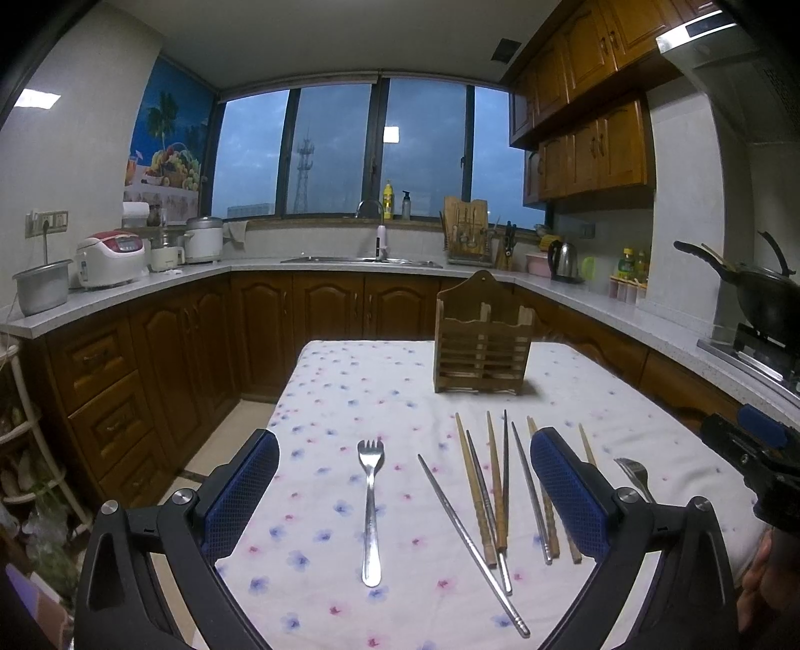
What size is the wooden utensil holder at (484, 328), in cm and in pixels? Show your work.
Actual size ≈ 19.1 cm
Opposite edges: (482, 391), (486, 271)
Size in the image = sqrt((486 - 482)^2 + (391 - 271)^2) = 120 px
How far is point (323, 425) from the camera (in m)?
0.366
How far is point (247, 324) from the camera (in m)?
1.450
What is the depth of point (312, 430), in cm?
35.3
